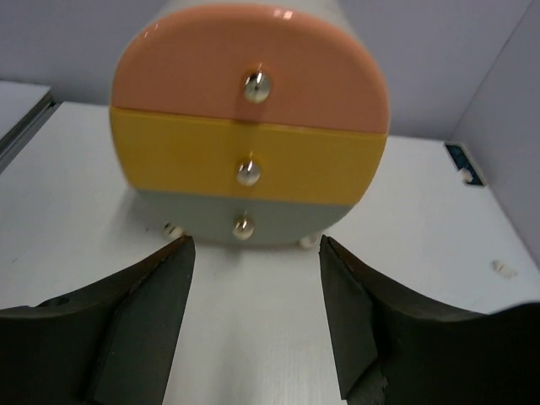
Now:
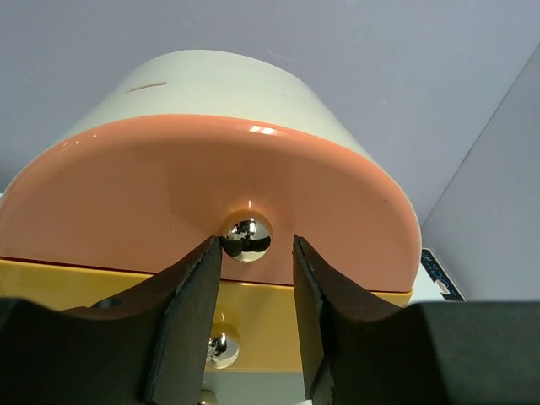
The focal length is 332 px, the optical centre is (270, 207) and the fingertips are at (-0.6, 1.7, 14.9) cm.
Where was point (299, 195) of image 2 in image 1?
[290, 55]
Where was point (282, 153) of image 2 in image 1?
[278, 26]
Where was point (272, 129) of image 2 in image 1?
[279, 10]
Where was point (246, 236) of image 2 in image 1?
[256, 84]
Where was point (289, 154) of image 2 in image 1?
[281, 26]
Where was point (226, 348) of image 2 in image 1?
[252, 171]
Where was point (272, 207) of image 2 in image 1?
[273, 65]
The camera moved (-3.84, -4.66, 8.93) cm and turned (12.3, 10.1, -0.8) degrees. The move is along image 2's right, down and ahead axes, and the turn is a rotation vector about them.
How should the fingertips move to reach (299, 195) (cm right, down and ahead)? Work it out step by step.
Match in image 1: (290, 55)
Lens distortion: small
With the camera's turn undone = (290, 55) rotated by (-12.3, -10.1, 0.8) degrees = (233, 134)
Shift in x = 233 - 299 = -66 px
Pixels from centre = 233 - 270 = -37 px
Depth = (focal length * move right - pixels from centre * move ahead) / shift = (332 * (-3.84) - (-37) * 8.93) / (-66) = (-1274.88 - (-330.41)) / (-66) = -944.47 / (-66) = 14.3 cm
Right of the camera = (x - centre x) * depth / focal length = (299 - 270) * 14.3 / 332 = 1.2 cm
Down from the camera = (y - centre y) * depth / focal length = (195 - 207) * 14.3 / 332 = -0.5 cm
From the fingertips = (right, down, depth) - fingertips = (1.2, -0.5, 14.3) - (-0.6, 1.7, 14.9) = (1.8, -2.2, -0.6) cm
Would the fingertips close on that exact spot? no
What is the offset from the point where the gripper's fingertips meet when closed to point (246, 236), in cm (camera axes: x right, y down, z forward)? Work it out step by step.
Match in image 1: (256, 84)
Lens distortion: small
With the camera's turn undone = (256, 84) rotated by (-12.3, -10.1, 0.8) degrees = (200, 158)
Shift in y = 158 - 236 = -78 px
Pixels from centre = 158 - 207 = -49 px
Depth = (focal length * move down - pixels from centre * move ahead) / shift = (332 * (-4.66) - (-49) * 8.93) / (-78) = (-1547.12 - (-437.57)) / (-78) = -1109.55 / (-78) = 14.2 cm
Right of the camera = (x - centre x) * depth / focal length = (246 - 270) * 14.2 / 332 = -1.0 cm
Down from the camera = (y - centre y) * depth / focal length = (236 - 207) * 14.2 / 332 = 1.2 cm
From the fingertips = (right, down, depth) - fingertips = (-1.0, 1.2, 14.2) - (-0.6, 1.7, 14.9) = (-0.4, -0.5, -0.7) cm
Would the fingertips close on that exact spot? yes
